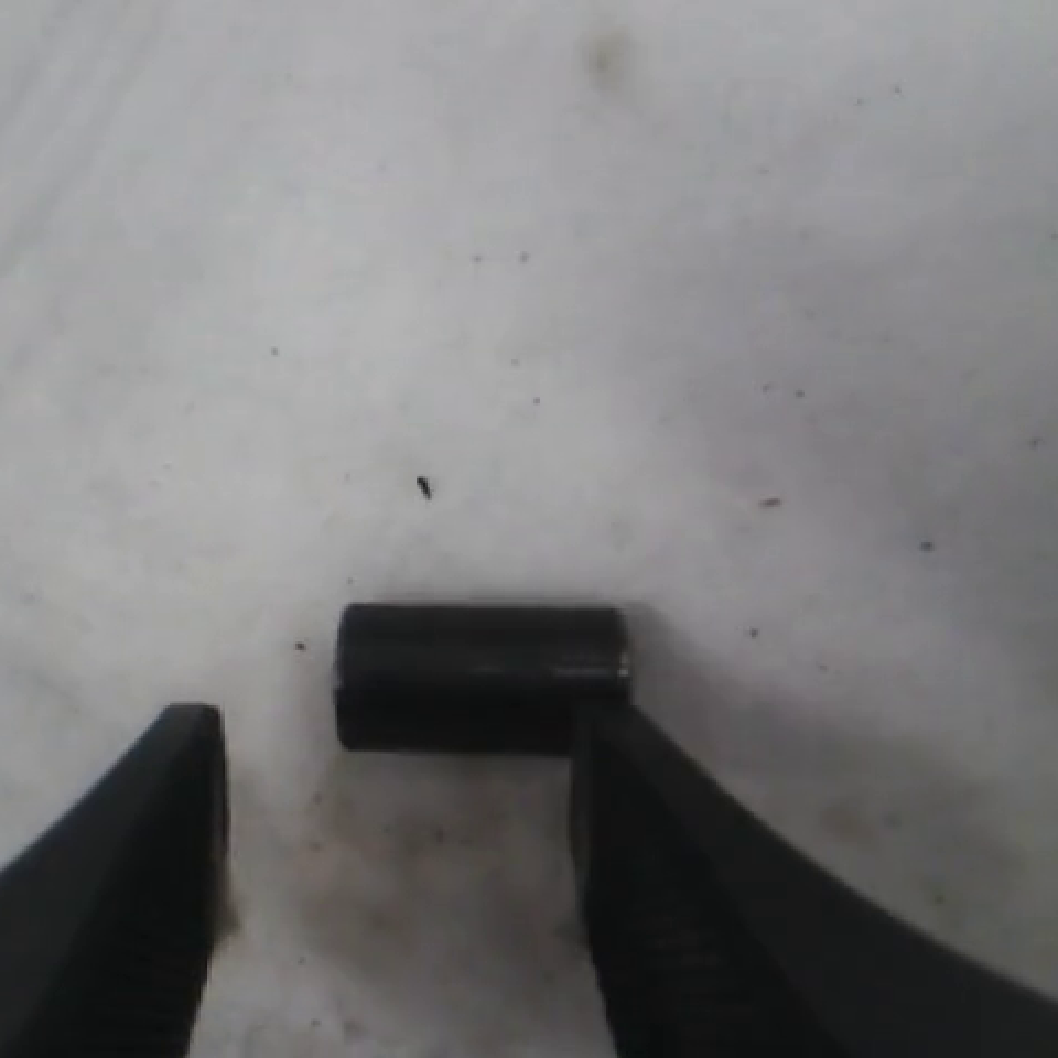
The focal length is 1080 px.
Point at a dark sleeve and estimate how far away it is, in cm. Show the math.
Position in the image: (486, 673)
Edges: (336, 679), (629, 679)
Size in pixels = 629 - 336 = 293 px
Physical size: about 3.3 cm
Distance from the camera = focal length * physical size / size in pixels = 1080 * 3.3 / 293 = 12.2 cm
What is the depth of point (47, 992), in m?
0.065
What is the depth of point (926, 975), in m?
0.068
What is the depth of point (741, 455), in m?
0.129
